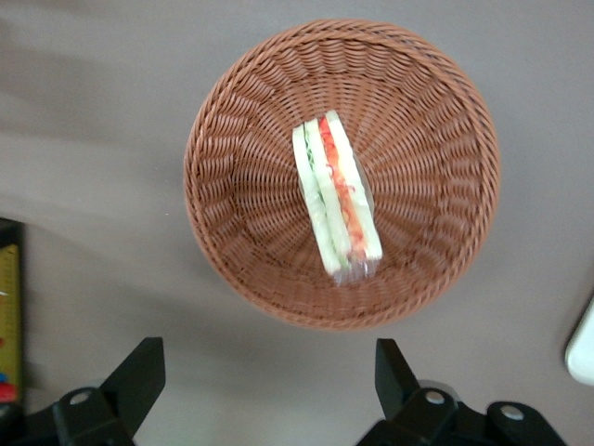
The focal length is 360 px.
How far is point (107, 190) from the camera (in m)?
0.41
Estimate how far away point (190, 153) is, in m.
0.34
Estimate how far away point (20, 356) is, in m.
0.48
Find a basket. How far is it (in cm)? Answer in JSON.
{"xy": [415, 118], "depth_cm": 35.3}
